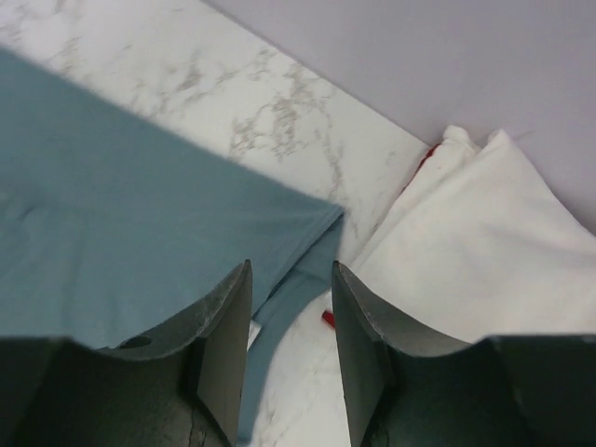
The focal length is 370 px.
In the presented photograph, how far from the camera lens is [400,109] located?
0.370 meters

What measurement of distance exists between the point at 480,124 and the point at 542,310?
0.168m

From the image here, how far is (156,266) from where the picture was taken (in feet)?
1.044

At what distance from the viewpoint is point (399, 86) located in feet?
1.134

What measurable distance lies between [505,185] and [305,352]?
9.18 inches

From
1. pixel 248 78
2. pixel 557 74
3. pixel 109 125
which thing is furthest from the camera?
pixel 248 78

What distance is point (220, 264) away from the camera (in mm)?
327

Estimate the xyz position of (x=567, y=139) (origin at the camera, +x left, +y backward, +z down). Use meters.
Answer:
(-0.223, -0.296, -0.070)

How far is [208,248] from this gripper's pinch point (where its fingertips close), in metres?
0.196

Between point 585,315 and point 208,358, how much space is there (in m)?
0.329

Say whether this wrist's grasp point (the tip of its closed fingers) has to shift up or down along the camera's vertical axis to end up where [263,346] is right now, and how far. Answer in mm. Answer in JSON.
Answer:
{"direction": "down", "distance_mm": 87}

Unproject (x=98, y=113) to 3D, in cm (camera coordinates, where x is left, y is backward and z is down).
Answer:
(18.6, -34.0, -10.5)

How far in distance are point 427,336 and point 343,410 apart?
277mm

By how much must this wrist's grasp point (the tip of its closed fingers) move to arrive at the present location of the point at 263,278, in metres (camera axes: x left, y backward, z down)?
(0.028, -0.181, 0.029)

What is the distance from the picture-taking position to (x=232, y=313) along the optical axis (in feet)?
0.332

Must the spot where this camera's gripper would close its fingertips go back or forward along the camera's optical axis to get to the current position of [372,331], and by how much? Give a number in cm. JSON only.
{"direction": "back", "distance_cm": 6.7}

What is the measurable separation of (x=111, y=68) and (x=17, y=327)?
24.8cm

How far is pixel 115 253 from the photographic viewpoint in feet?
1.033

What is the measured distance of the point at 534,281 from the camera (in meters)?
0.295

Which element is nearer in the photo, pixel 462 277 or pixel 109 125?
pixel 462 277

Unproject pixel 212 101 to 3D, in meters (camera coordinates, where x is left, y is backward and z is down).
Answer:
(0.083, -0.362, -0.122)

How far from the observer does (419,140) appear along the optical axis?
0.392 metres

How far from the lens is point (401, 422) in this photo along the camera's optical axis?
61 millimetres

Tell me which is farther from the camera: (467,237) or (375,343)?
(467,237)

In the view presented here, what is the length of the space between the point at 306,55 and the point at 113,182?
0.753 feet

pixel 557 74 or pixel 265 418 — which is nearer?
pixel 557 74

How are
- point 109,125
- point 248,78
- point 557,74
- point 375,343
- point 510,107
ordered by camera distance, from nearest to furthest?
point 375,343
point 557,74
point 510,107
point 109,125
point 248,78
